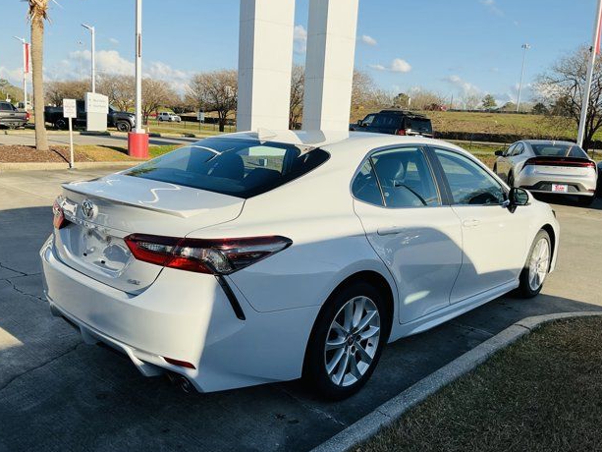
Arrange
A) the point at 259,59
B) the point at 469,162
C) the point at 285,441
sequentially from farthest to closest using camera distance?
the point at 259,59 → the point at 469,162 → the point at 285,441

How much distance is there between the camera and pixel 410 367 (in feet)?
12.6

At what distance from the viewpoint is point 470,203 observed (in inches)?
170

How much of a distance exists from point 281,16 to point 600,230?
9.26 meters

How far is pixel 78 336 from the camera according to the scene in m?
4.01

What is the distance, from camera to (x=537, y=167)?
12014mm

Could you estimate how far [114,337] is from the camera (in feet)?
9.06

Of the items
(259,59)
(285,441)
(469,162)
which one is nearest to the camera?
(285,441)

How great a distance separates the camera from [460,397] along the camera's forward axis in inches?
126

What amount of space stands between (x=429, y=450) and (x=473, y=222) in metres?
2.04

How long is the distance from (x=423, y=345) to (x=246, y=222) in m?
2.16

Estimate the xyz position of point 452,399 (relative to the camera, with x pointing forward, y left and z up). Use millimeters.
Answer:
(3161, -894, -1024)

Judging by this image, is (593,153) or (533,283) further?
(593,153)

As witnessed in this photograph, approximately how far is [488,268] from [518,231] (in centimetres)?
59

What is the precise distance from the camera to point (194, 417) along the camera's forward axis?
120 inches

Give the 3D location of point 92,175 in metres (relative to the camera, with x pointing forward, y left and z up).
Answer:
(13.00, 5.06, 1.23)

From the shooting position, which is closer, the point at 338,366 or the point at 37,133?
the point at 338,366

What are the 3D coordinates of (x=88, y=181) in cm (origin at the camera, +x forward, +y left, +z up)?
(347, 137, 29)

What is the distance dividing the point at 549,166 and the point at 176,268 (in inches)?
450

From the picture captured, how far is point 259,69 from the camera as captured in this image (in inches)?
552

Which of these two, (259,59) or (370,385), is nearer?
(370,385)

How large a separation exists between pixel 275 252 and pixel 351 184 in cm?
85

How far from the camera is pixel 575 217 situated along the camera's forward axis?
11119mm
